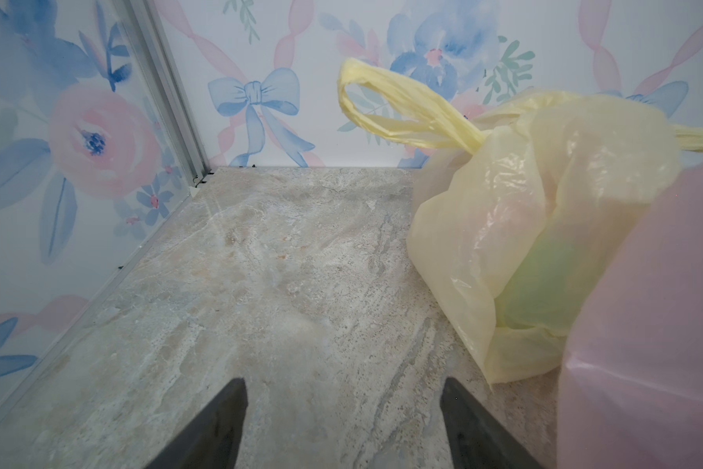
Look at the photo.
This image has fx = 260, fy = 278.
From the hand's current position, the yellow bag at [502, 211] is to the right.
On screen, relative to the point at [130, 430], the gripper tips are higher.
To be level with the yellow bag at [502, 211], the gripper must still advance 2.9 inches.
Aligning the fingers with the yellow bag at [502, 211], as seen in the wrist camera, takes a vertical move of 1.4 inches up.
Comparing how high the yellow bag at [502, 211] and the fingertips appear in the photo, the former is higher.
